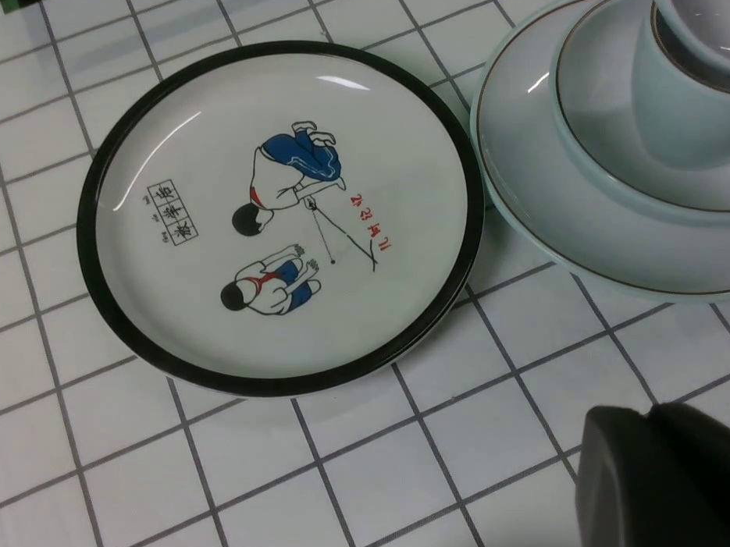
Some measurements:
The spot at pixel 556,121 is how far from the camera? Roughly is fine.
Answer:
Approximately 31 centimetres
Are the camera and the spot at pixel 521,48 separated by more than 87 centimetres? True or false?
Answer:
False
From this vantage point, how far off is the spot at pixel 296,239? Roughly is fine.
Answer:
Approximately 34 centimetres
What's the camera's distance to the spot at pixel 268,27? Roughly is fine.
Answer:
Approximately 41 centimetres
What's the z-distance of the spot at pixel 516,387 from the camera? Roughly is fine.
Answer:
Approximately 31 centimetres
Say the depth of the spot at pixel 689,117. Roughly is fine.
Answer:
Approximately 29 centimetres
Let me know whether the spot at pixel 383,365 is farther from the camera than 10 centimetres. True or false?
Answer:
True
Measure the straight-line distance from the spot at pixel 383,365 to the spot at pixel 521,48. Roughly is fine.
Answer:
Approximately 19 centimetres
